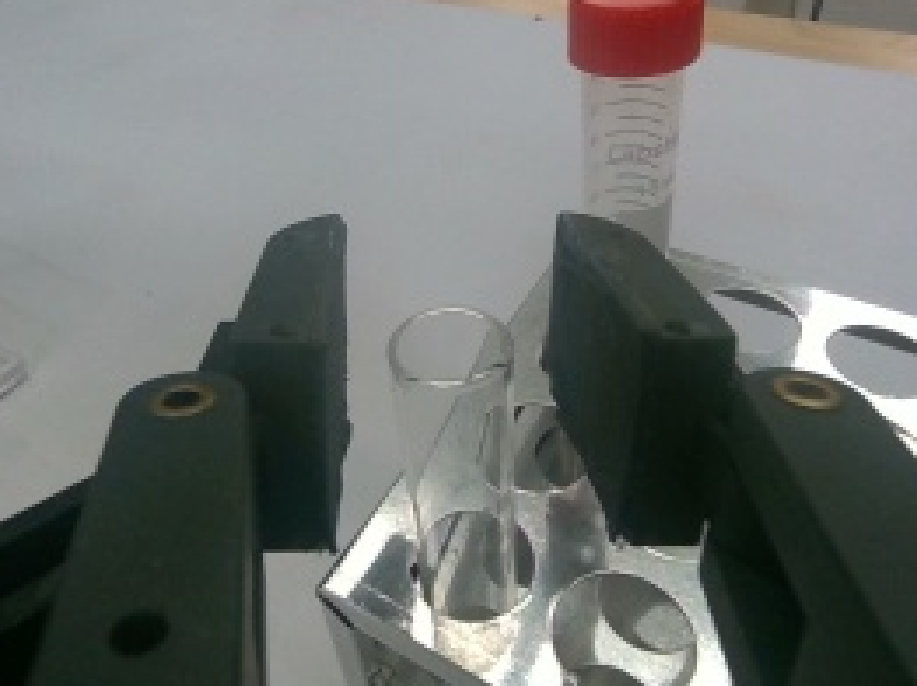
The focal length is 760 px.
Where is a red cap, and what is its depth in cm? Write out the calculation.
Pixel: (638, 5)
Edge pixels: (572, 22), (701, 22)
Size in the image = 701 − 572 = 129 px
True size ≈ 2.0 cm
Distance = focal length × true size ÷ size in the image = 760 × 2.0 ÷ 129 = 11.8 cm
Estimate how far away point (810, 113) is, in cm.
34.4
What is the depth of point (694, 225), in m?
0.288
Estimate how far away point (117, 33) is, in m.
0.473
